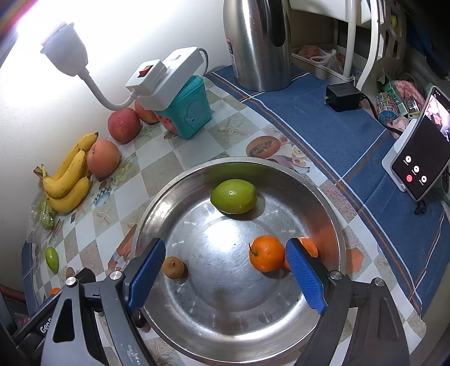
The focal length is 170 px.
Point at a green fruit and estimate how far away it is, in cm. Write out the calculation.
Location: (235, 196)
Edge pixels: (210, 198), (256, 195)
Span in the image = √((256 - 210)² + (198 - 195)²) = 46 px
Physical span ≈ 5.2 cm
Distance = focal length × physical span / span in the image = 170 × 5.2 / 46 = 19.2 cm
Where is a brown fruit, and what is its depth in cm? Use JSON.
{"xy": [172, 267], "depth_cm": 17.4}
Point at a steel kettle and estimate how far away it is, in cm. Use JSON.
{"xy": [261, 50], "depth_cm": 22.7}
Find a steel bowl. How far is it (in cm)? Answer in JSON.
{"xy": [227, 312], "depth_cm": 16.1}
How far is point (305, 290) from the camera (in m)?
0.075
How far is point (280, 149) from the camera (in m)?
0.231
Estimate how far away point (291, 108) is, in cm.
26.2
